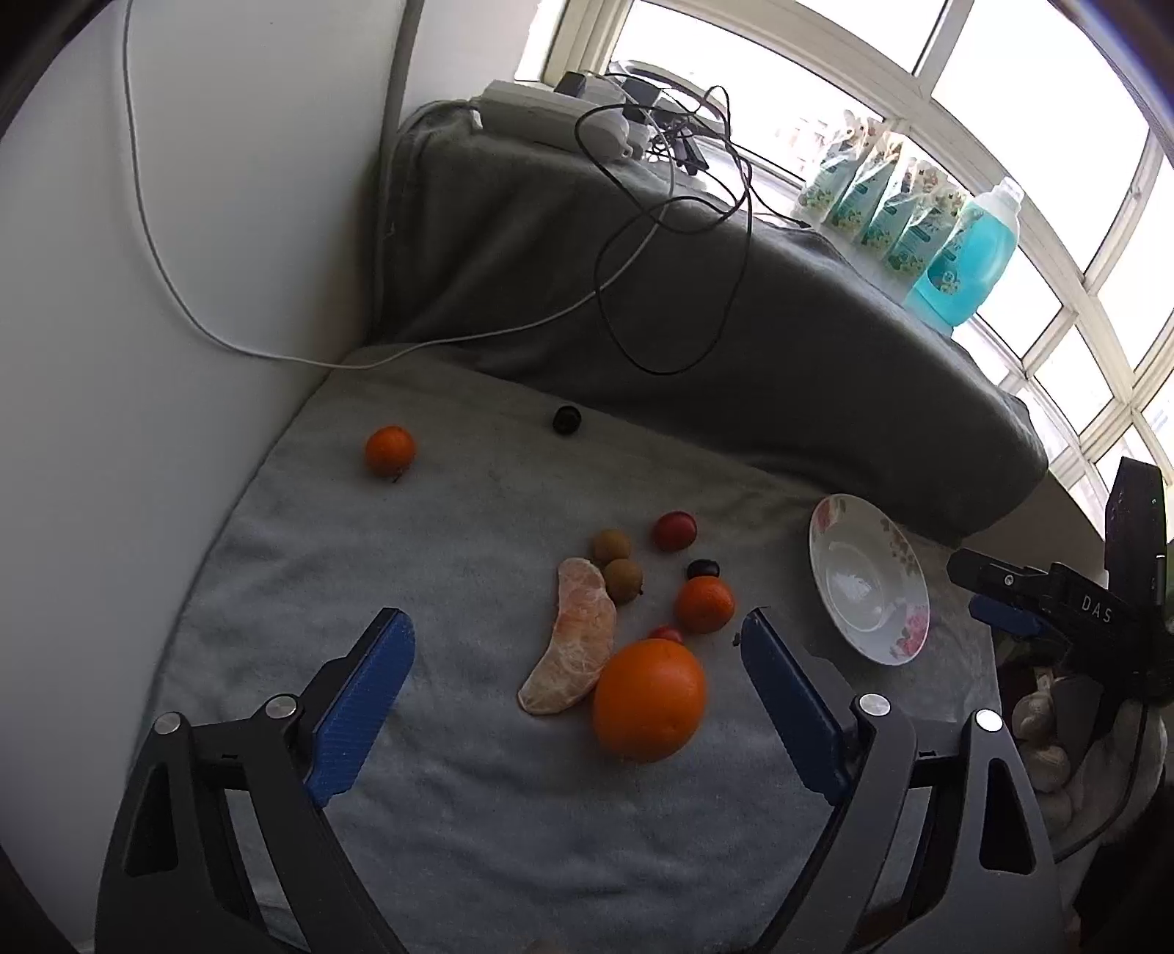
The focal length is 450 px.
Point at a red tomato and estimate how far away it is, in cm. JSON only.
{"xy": [673, 529], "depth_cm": 33.4}
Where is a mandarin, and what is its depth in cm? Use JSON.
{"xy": [705, 604], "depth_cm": 29.4}
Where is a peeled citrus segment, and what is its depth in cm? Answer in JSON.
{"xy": [569, 660], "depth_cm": 26.0}
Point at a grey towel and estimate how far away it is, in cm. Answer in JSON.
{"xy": [456, 558], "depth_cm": 29.5}
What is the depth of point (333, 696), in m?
0.070
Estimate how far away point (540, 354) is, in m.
0.422
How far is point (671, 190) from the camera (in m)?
0.295
